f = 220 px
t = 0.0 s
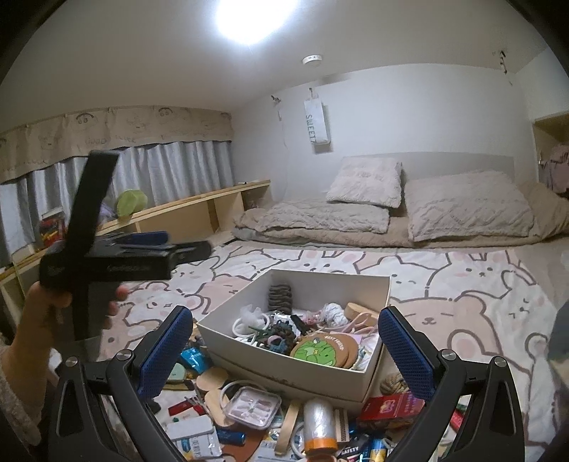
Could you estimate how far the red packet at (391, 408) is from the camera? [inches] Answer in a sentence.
The red packet at (391, 408) lies at roughly 8.0 inches from the camera.
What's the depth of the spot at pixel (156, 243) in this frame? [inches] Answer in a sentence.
The camera sees the spot at pixel (156, 243) at a depth of 9.5 inches.
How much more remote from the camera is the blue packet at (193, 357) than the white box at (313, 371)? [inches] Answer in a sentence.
In this image, the blue packet at (193, 357) is behind the white box at (313, 371) by roughly 5.3 inches.
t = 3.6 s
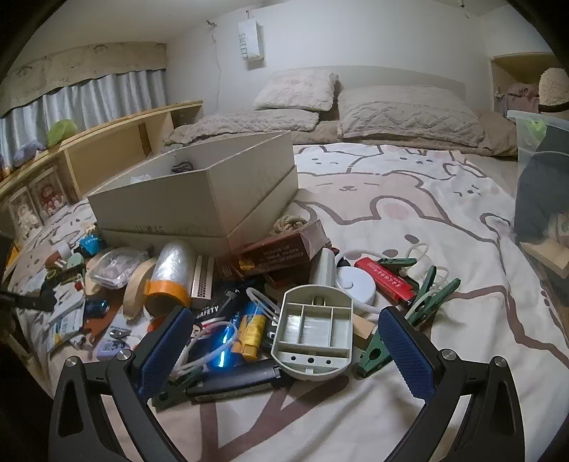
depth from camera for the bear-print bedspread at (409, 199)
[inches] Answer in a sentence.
Looking through the camera, the bear-print bedspread at (409, 199) is about 13.3 inches away.
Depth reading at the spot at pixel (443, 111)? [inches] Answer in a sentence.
The estimated depth of the spot at pixel (443, 111) from the camera is 24.5 inches.
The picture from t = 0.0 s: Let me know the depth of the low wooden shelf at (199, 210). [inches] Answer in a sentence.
The range from the camera to the low wooden shelf at (199, 210) is 53.3 inches.
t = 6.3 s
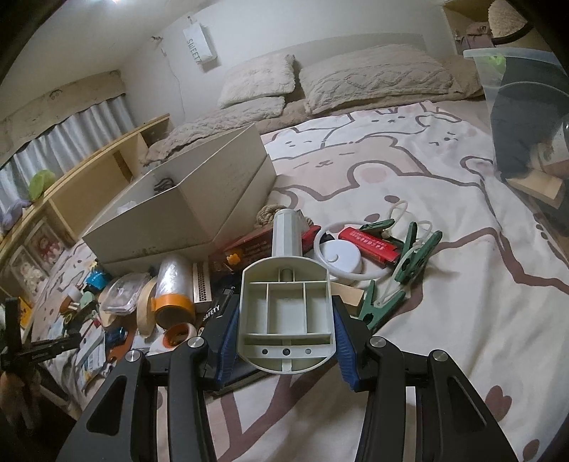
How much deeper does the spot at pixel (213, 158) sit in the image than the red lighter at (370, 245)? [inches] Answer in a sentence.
With the red lighter at (370, 245) set to zero depth, the spot at pixel (213, 158) sits at 1.6 inches.
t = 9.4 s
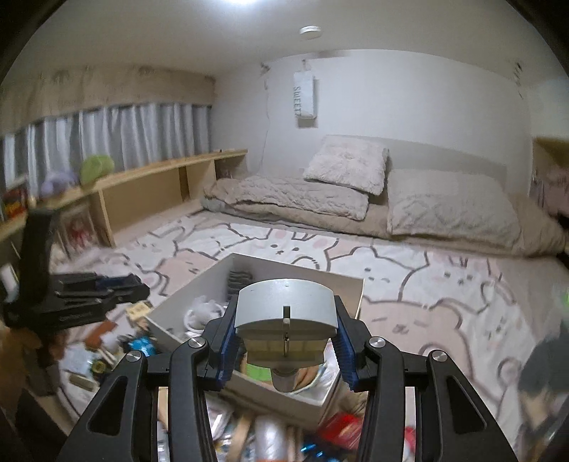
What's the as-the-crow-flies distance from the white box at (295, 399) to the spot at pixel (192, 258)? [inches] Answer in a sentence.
The distance of the white box at (295, 399) from the spot at pixel (192, 258) is about 24.9 inches.
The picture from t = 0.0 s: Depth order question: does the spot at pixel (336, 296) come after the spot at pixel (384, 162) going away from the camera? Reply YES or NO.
NO.
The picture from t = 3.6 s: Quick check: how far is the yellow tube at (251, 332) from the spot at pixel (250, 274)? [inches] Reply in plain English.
Straight-line distance, the yellow tube at (251, 332) to the spot at pixel (250, 274): 2.0 inches.
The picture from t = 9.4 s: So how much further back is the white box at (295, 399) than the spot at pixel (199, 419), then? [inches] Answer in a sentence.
Taking the spot at pixel (199, 419) as the reference, the white box at (295, 399) is farther away by 5.9 inches.
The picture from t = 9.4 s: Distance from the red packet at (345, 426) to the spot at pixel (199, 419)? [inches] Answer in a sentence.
The distance separating the spot at pixel (199, 419) and the red packet at (345, 426) is roughly 10.5 inches.
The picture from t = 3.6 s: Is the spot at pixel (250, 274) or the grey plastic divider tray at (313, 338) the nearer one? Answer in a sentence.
When the spot at pixel (250, 274) and the grey plastic divider tray at (313, 338) are compared by distance to the camera, the closer is the grey plastic divider tray at (313, 338).
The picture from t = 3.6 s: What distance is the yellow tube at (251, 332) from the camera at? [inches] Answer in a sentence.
Seen from the camera, the yellow tube at (251, 332) lies at a depth of 6.2 inches.
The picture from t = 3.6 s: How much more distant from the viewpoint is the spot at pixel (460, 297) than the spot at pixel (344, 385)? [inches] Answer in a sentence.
With the spot at pixel (344, 385) set to zero depth, the spot at pixel (460, 297) sits at 1.4 inches.
